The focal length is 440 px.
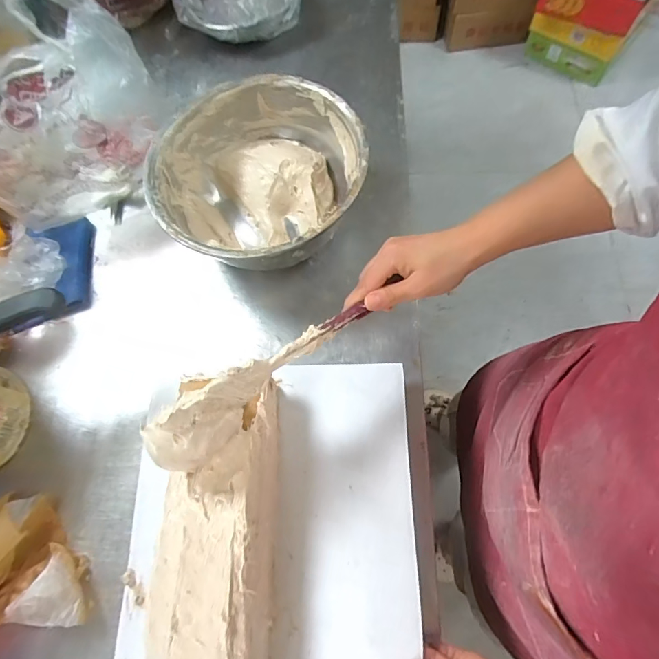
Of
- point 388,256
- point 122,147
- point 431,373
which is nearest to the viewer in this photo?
point 388,256

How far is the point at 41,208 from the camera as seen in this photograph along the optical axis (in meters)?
0.543

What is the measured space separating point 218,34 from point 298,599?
78.2 cm

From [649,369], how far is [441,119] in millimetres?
1403

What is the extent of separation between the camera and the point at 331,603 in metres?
0.415

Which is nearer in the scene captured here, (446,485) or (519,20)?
(446,485)

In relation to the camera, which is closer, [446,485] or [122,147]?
[122,147]

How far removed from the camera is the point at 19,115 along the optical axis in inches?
18.29

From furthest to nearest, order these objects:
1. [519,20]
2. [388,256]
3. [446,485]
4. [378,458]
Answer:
[519,20] > [446,485] > [378,458] > [388,256]

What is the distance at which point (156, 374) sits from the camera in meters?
0.549

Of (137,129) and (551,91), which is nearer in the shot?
(137,129)

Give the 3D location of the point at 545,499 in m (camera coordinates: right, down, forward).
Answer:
(0.164, 0.129, 0.334)

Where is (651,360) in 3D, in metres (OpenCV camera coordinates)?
(0.193, 0.018, 0.264)

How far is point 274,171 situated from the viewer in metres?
0.582

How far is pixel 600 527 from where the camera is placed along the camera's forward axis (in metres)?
0.287

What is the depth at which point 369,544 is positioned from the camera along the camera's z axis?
43.5cm

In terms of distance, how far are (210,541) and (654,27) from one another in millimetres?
2023

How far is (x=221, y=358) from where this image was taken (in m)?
0.544

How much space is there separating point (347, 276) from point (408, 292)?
19.0 cm

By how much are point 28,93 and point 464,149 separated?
128.9cm

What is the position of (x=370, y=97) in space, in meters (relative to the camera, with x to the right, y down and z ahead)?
(0.063, -0.356, 0.673)

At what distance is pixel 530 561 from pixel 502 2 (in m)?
1.700

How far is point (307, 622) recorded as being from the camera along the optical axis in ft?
1.344
